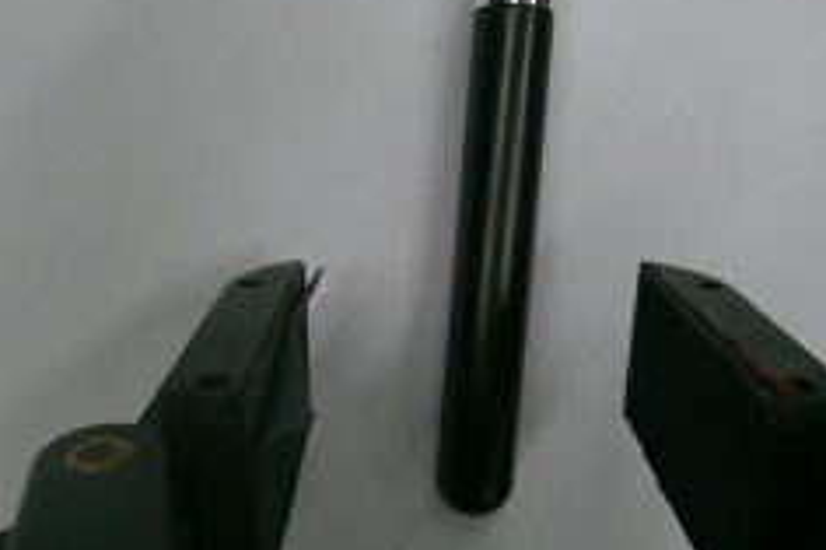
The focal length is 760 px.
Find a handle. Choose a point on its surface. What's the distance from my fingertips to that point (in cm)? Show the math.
Where the fingertips would meet: at (464, 335), depth ≈ 11.4 cm
Handle: at (498, 215), depth ≈ 10.9 cm
Ahead = object depth − fingertip depth = 10.9 − 11.4 = -0.5 cm
Right of the fingertips ≈ 0.4 cm
Down from the fingertips ≈ -1.7 cm
Distance = √(ahead² + right² + down²) = √((-0.5)² + 0.4² + (-1.7)²) = 1.8 cm
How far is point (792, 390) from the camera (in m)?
0.068
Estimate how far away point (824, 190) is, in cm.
12.7
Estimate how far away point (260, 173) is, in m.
0.115
